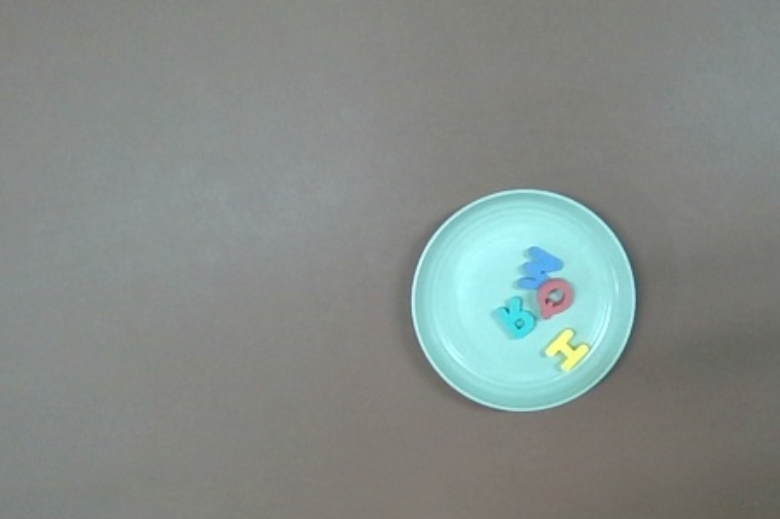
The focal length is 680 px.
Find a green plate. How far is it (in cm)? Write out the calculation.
Pixel: (476, 285)
Edges: (444, 379), (602, 221)
Apparent size = √((602 - 444)² + (379 - 221)²) = 223 px
Physical size ≈ 20.1 cm
Depth = focal length × physical size / apparent size = 680 × 20.1 / 223 = 61.3 cm
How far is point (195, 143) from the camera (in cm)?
59.7
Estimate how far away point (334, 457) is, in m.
0.66
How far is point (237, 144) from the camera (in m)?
0.60
